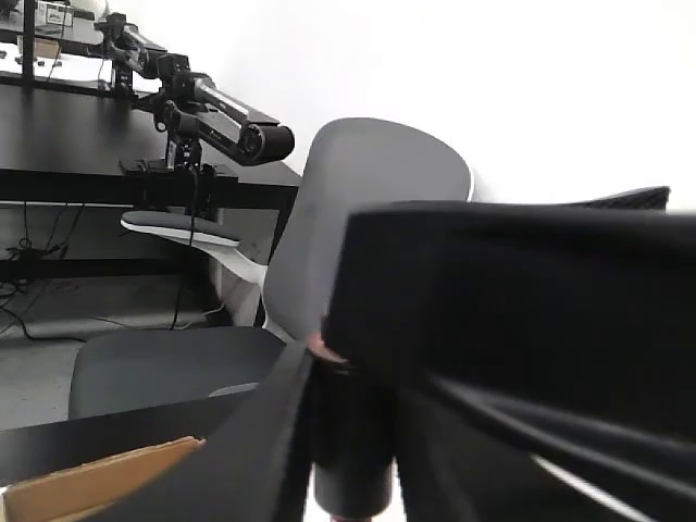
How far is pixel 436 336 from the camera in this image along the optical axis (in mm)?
65

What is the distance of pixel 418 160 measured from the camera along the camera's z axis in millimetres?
973

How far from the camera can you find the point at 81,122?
148.0 cm

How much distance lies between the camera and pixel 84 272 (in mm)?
2006

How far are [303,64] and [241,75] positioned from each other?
14.73 inches

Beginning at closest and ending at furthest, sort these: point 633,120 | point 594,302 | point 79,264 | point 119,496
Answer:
point 594,302 → point 119,496 → point 633,120 → point 79,264

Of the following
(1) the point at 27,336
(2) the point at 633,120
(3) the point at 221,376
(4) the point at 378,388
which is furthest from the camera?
(1) the point at 27,336

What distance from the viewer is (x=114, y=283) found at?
81.59 inches

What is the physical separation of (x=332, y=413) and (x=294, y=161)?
4.527 feet

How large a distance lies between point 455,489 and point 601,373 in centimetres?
2.2

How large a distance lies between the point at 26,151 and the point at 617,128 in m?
1.148

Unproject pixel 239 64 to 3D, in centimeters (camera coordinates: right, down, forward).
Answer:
(-33.8, -53.7, 167.2)

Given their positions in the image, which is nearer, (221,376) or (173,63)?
(221,376)

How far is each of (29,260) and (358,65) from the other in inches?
57.54

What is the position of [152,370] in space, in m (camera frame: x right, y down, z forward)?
(-0.383, 0.259, 1.054)

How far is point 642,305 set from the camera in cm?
5.9

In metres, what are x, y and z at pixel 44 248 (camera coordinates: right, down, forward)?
(-1.170, 0.041, 2.080)

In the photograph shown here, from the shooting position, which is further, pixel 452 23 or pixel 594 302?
pixel 452 23

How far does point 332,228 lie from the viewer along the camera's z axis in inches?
42.13

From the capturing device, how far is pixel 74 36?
7.758 feet

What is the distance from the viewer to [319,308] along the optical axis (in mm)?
1067

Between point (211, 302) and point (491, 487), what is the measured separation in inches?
82.71

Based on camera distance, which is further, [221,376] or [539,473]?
[221,376]
